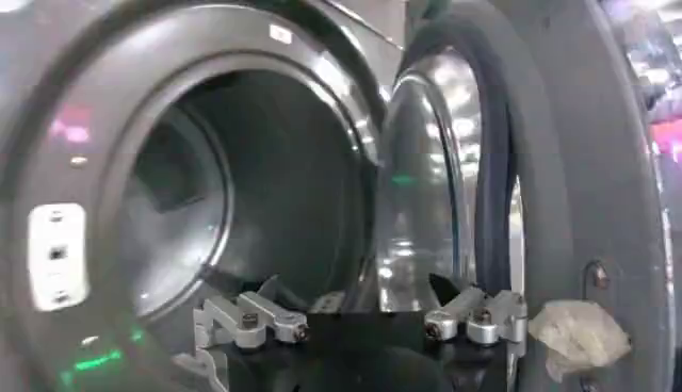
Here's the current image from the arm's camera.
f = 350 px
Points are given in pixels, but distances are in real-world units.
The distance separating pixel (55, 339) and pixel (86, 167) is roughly 13.7 cm.
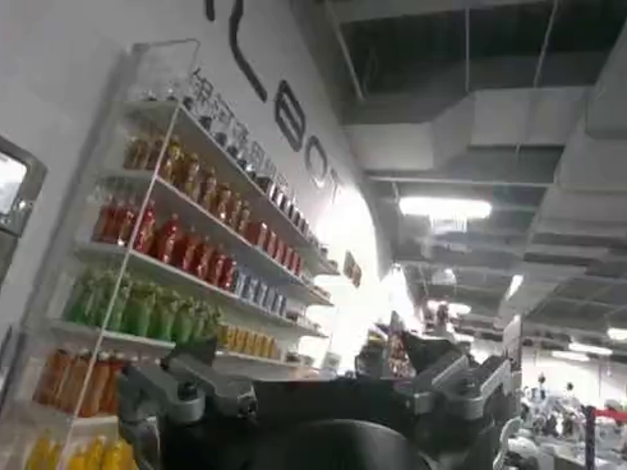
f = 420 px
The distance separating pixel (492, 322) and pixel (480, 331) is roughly 26.3 cm.
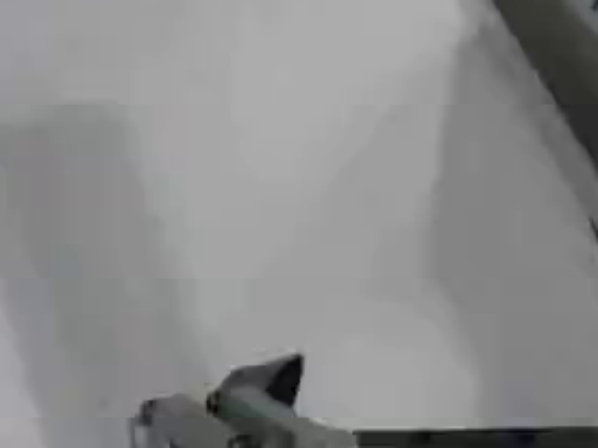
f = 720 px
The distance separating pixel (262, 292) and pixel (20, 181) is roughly 54.2 cm.
